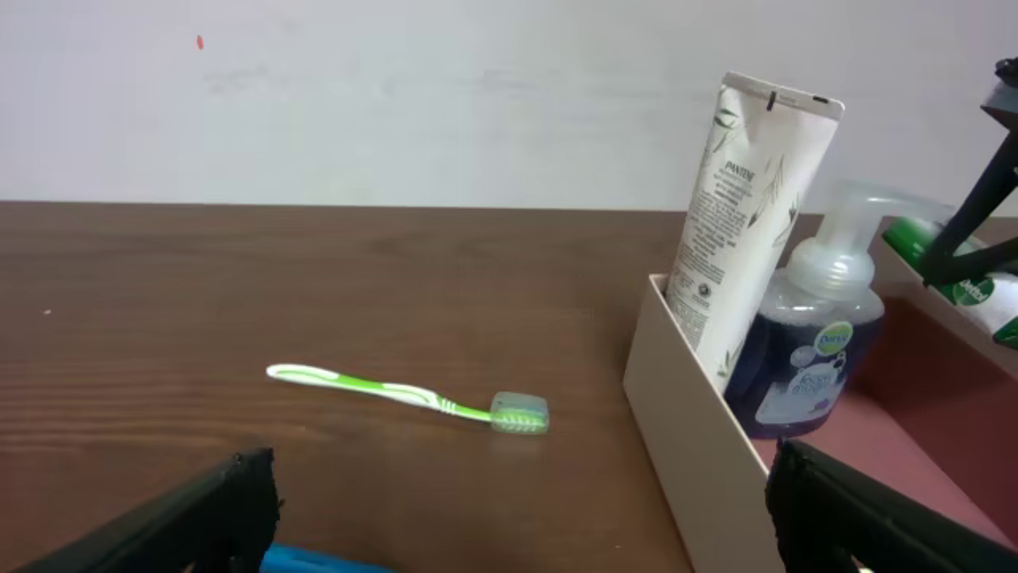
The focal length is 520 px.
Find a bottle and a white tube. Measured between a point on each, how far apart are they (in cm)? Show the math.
Bottle: at (815, 328), depth ≈ 28.5 cm
White tube: at (775, 121), depth ≈ 23.6 cm
Gap across the image ≈ 11.0 cm
Depth gap = 28.5 - 23.6 = 4.9 cm
Distance = √(gap across the image² + depth gap²) = √(11.0² + 4.9²) = 12.0 cm
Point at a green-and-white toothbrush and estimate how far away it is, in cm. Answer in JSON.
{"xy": [517, 416], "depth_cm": 31.9}
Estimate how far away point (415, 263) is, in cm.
49.8
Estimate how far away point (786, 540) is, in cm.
8.4
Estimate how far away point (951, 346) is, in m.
0.31
